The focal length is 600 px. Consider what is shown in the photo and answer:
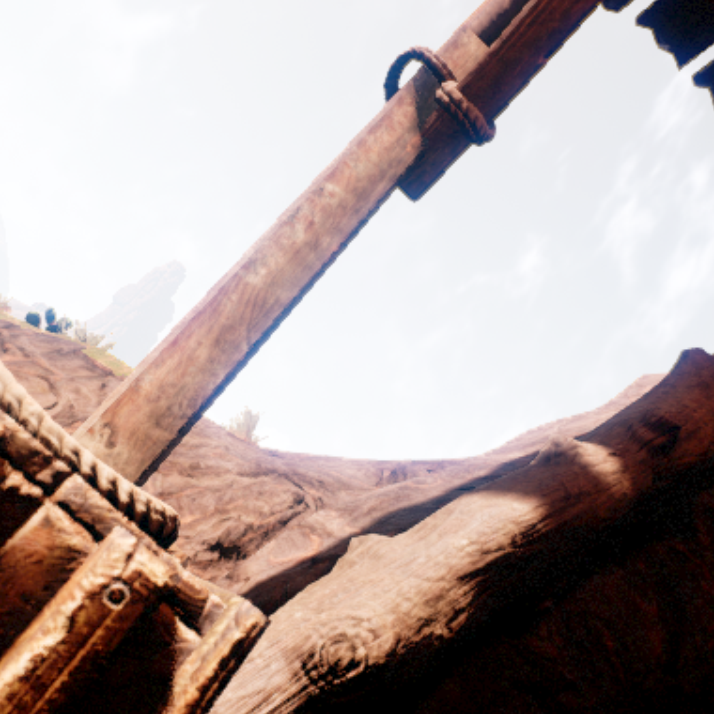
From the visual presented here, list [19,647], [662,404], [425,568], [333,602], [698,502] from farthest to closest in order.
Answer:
[698,502] > [662,404] > [425,568] > [333,602] > [19,647]

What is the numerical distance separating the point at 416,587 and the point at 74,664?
1249mm

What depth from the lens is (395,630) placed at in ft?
5.27

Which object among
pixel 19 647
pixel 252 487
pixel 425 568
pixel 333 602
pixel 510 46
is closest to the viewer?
pixel 19 647

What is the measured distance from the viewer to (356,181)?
228 centimetres

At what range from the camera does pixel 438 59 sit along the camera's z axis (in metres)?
2.48

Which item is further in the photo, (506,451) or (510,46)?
(506,451)

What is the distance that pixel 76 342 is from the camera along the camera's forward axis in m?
4.86

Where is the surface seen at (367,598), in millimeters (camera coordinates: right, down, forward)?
(24, 684, 1668)

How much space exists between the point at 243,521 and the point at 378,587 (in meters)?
2.39

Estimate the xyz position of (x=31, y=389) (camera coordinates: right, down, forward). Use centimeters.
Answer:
(-221, 23, 386)

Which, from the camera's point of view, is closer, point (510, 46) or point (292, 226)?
point (292, 226)

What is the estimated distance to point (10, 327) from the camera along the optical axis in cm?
452

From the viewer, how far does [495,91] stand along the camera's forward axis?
2.36 metres

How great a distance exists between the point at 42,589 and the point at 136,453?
3.70ft

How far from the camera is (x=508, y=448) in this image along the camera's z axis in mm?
3240

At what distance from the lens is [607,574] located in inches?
95.9

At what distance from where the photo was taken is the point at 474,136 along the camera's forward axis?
239 centimetres

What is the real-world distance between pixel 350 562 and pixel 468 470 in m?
1.11

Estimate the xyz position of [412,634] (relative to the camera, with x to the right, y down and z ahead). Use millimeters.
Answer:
(148, 771, 1645)

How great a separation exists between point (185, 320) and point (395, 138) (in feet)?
3.61

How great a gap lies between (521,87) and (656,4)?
134 centimetres

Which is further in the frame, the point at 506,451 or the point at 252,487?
the point at 252,487
